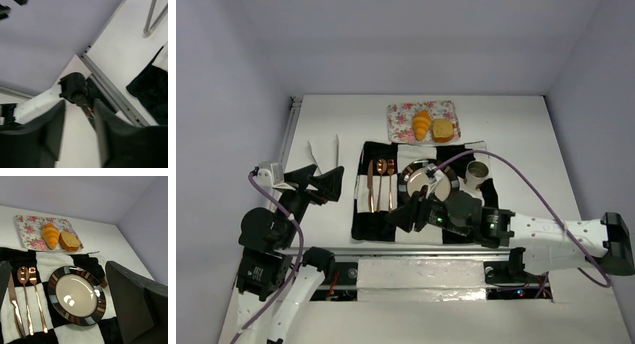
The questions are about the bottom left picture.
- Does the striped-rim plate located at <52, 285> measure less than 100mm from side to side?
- Nope.
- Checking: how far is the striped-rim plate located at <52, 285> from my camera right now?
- ~541mm.
